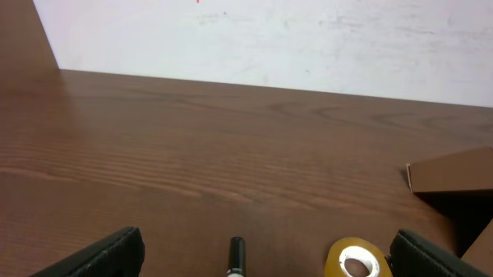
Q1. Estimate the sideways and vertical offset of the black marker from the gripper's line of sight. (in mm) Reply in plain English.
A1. That's 26 millimeters to the left and 124 millimeters down.

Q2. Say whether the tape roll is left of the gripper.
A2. No.

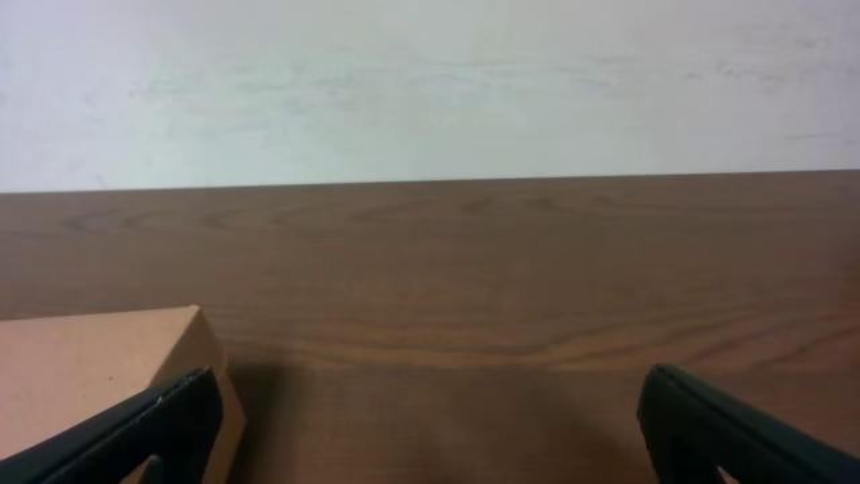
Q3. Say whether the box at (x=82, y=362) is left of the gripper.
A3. Yes.

